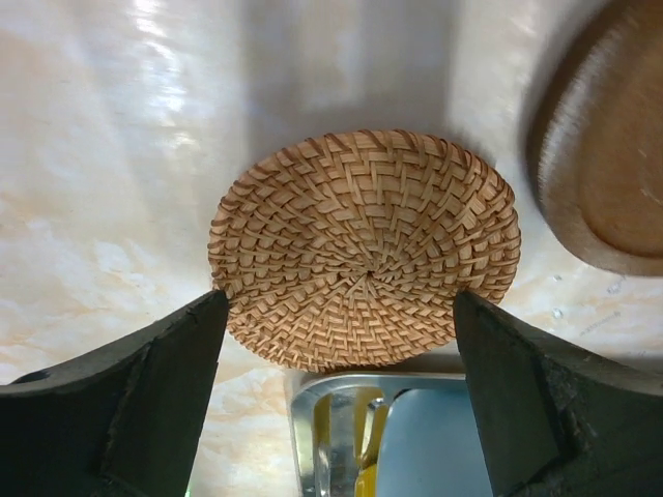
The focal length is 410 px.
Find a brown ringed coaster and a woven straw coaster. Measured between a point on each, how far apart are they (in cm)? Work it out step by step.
Brown ringed coaster: pixel (612, 154), depth ≈ 11.2 cm
Woven straw coaster: pixel (363, 249), depth ≈ 13.4 cm
Difference across the image ≈ 7.4 cm
Depth difference = 13.4 - 11.2 = 2.2 cm
Distance = √(difference across the image² + depth difference²) = √(7.4² + 2.2²) = 7.7 cm
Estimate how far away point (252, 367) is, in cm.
20.7
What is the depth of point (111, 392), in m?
0.076
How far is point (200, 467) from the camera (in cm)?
29.9
